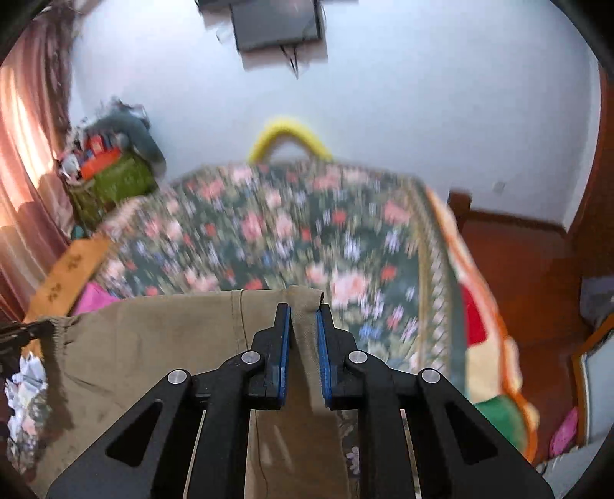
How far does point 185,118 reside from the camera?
1.12 meters

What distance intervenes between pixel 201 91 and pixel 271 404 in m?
1.44

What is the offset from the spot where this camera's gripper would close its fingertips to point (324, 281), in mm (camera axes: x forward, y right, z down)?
(199, 33, 2)

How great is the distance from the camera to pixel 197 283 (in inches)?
16.85

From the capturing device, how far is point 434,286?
262 millimetres

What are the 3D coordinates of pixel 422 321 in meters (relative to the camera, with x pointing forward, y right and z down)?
(0.242, 0.142, 0.078)

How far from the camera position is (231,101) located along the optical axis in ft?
3.40

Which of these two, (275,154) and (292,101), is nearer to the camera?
(292,101)

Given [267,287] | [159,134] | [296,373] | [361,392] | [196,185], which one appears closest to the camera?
[361,392]

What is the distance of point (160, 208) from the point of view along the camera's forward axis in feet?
1.71

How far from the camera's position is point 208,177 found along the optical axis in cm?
55.2

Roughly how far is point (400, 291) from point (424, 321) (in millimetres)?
51

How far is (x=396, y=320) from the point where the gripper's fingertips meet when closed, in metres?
0.17

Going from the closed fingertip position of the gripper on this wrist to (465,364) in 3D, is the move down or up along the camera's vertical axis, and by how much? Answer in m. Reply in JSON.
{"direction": "down", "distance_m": 0.083}

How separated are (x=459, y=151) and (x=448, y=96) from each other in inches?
12.28

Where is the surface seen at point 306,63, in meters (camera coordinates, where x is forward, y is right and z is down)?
(0.847, 0.028, -0.899)

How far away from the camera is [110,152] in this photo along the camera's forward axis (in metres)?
1.01

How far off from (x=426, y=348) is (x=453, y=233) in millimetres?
231

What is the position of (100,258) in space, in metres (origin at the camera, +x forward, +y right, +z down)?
(0.546, -0.623, 0.014)

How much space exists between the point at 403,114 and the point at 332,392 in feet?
4.06

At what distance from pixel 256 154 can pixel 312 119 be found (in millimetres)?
369

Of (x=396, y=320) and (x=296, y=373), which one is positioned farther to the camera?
(x=396, y=320)

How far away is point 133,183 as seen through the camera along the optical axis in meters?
1.22

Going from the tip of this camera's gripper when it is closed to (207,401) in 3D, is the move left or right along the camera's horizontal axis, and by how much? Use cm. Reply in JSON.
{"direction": "left", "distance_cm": 3.1}

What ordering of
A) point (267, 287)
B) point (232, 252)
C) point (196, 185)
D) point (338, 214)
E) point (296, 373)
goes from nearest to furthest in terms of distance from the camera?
point (296, 373)
point (267, 287)
point (338, 214)
point (232, 252)
point (196, 185)

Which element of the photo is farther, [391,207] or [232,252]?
[232,252]

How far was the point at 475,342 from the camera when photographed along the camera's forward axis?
20.2 cm
